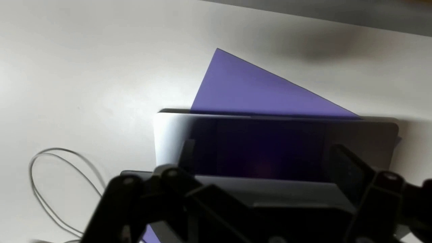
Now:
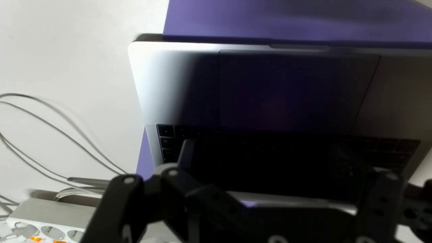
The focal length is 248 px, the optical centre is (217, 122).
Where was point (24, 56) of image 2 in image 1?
[82, 121]
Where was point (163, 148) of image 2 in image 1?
hidden
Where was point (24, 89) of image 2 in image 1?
[71, 145]
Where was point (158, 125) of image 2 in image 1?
hidden
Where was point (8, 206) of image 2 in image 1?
out of view
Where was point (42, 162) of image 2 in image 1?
[58, 211]
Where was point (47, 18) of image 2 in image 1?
[110, 98]
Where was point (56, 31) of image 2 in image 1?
[113, 107]
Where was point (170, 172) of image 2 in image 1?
on the gripper
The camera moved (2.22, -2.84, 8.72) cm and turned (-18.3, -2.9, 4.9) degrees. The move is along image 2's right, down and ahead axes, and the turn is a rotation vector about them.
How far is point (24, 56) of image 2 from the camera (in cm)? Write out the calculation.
Match in image 1: (82, 121)
Lens distortion: small
Without the rotation = (82, 121) rotated by (18.3, 2.9, -4.9) degrees = (89, 52)
Parallax in x = 89 − 24 = 65 px
Pixels from centre = 89 − 217 = -128 px
Depth = (focal length × move right − pixels from centre × move ahead) / parallax = (248 × 2.22 − (-128) × 8.72) / 65 = (550.56 − (-1116.16)) / 65 = 1666.72 / 65 = 25.6 cm
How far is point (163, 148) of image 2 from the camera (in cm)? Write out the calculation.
Match in image 1: hidden, so can't triangulate
Estimated depth ≈ 30.2 cm
